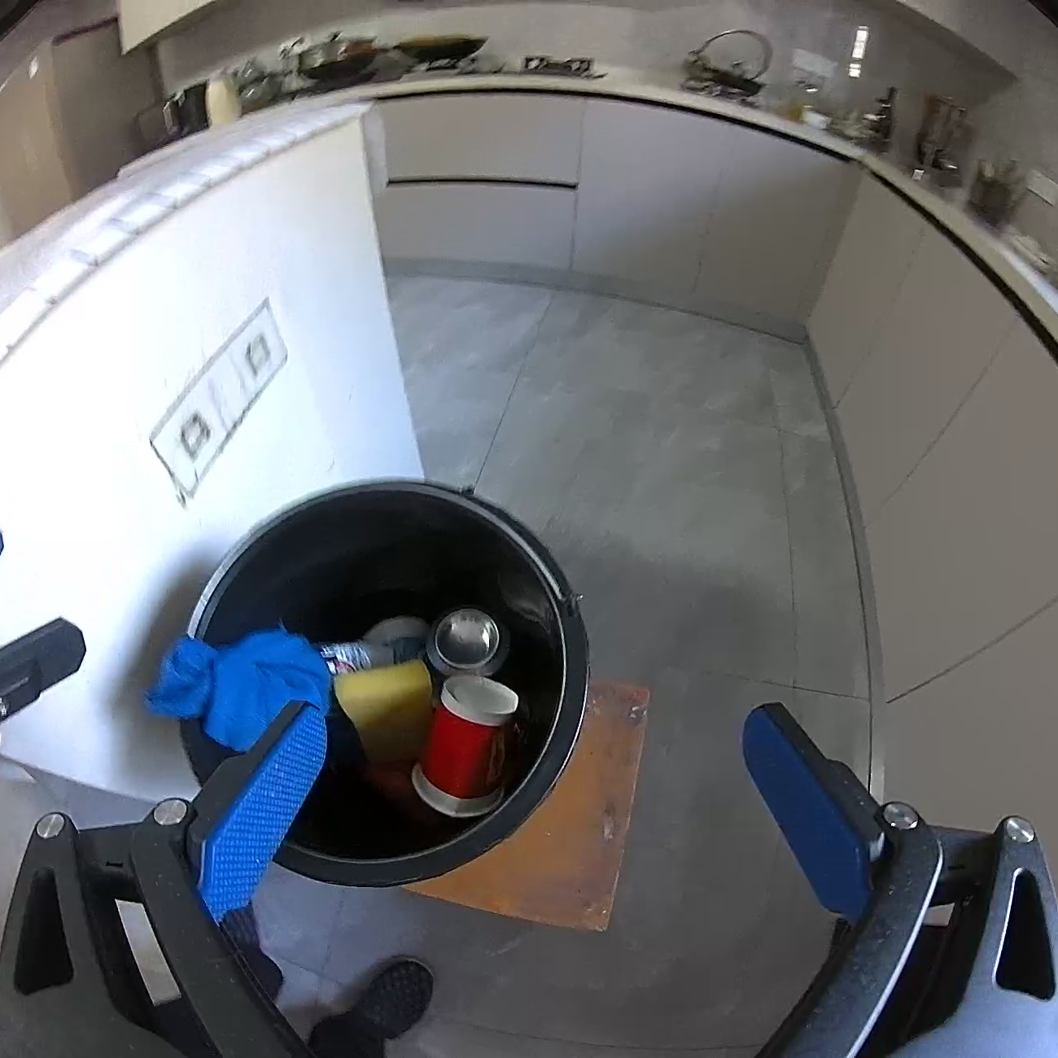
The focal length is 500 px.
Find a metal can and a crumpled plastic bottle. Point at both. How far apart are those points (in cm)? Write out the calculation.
Metal can: pixel (469, 637), depth ≈ 34.8 cm
Crumpled plastic bottle: pixel (366, 652), depth ≈ 35.5 cm
Offset in the image plane ≈ 8.1 cm
Depth offset = 35.5 - 34.8 = 0.7 cm
Distance = sqrt(offset in the image plane^2 + depth offset^2) = sqrt(8.1^2 + 0.7^2) = 8.1 cm
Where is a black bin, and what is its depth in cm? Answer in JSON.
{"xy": [570, 652], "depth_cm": 25.4}
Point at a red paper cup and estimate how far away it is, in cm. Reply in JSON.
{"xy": [468, 745], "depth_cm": 29.5}
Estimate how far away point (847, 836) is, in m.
0.061
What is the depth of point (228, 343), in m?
0.345
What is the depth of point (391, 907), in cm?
69.8
